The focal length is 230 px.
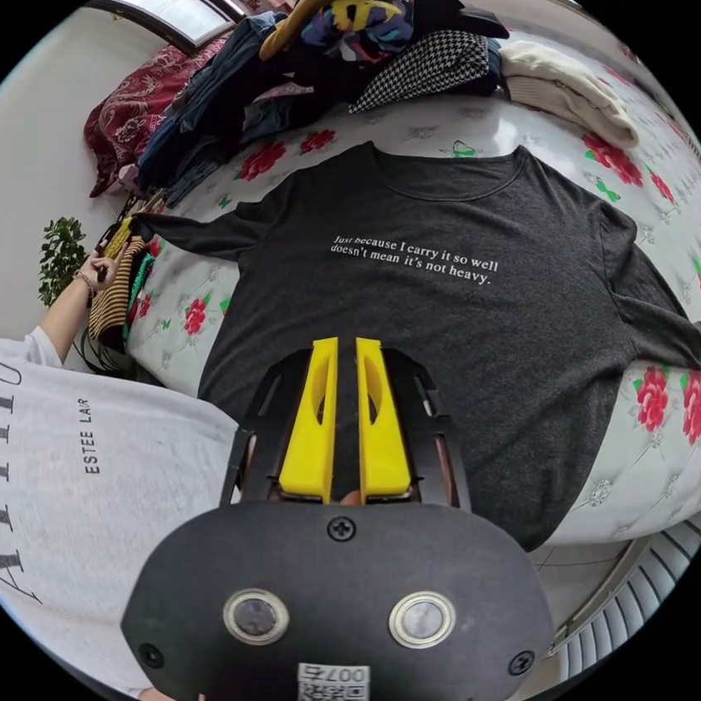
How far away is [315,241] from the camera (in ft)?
0.94

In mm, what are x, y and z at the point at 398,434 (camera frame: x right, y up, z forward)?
(16, -27, 73)

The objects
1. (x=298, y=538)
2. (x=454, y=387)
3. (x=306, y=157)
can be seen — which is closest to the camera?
(x=298, y=538)

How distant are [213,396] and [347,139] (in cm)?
48.5

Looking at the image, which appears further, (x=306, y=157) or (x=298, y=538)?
(x=306, y=157)

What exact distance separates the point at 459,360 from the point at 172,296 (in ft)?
1.83

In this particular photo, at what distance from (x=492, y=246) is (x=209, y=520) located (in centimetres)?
28.8

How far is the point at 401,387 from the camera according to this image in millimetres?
89

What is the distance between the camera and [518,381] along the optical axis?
18.5 centimetres

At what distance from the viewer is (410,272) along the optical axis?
0.772 ft

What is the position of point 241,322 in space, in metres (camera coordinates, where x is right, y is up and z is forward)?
(-0.158, 0.040, 0.313)

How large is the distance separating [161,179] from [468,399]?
0.90 metres

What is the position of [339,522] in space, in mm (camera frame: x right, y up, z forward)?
(-2, -40, 47)

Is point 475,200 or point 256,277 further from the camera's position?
point 256,277

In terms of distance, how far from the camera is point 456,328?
0.21 meters

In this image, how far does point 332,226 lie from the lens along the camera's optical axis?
0.918 ft

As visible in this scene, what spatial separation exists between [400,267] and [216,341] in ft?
0.94

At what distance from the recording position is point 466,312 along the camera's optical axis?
0.692 ft

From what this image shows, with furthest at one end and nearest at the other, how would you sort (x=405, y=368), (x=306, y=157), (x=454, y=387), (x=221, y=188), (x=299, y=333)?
1. (x=221, y=188)
2. (x=306, y=157)
3. (x=299, y=333)
4. (x=454, y=387)
5. (x=405, y=368)

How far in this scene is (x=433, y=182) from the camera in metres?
0.24

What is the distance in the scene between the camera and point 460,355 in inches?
8.19

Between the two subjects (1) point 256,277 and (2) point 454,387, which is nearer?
(2) point 454,387

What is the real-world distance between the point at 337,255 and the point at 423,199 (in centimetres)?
12.6
